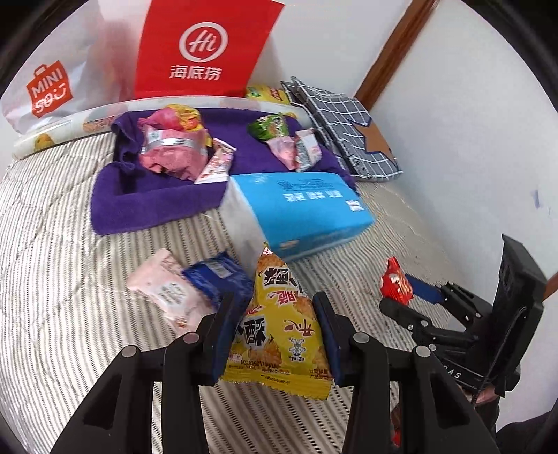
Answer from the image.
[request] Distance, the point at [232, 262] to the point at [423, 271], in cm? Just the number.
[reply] 34.7
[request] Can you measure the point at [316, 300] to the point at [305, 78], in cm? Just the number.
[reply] 63.9
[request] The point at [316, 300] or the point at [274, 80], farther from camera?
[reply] point at [274, 80]
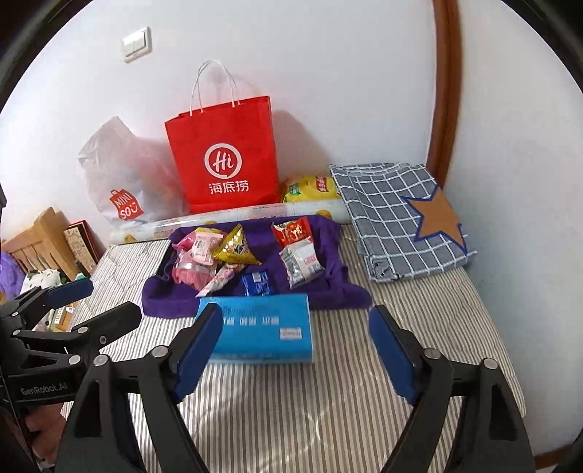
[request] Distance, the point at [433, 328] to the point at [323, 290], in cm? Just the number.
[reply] 19.4
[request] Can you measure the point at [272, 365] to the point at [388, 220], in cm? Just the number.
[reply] 34.8
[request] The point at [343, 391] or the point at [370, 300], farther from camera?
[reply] point at [370, 300]
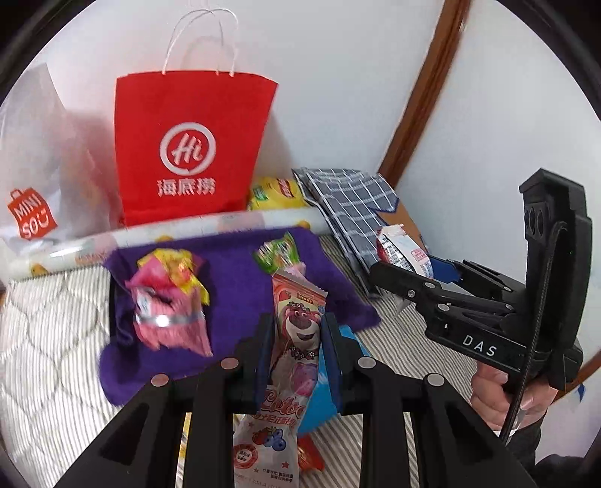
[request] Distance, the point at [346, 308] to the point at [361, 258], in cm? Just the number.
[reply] 10.0
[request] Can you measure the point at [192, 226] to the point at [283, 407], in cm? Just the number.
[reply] 30.7
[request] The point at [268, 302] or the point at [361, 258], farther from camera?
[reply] point at [361, 258]
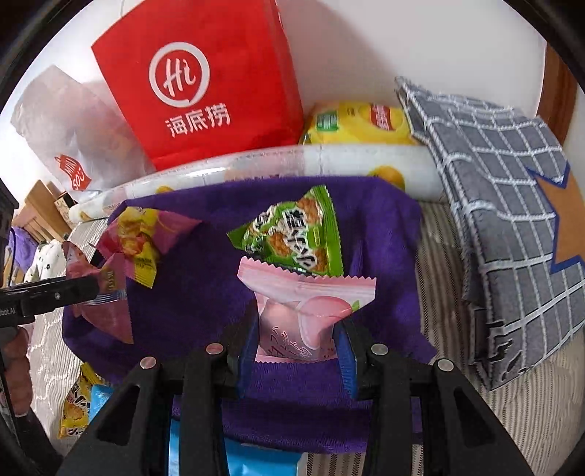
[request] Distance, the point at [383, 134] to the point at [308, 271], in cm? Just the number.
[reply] 19.1
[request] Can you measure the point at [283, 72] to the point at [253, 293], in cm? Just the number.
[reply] 21.1
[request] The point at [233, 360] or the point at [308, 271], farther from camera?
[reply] point at [308, 271]
